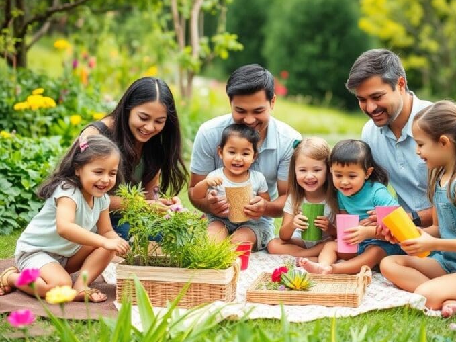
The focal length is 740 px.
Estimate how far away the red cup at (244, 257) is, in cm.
454.3
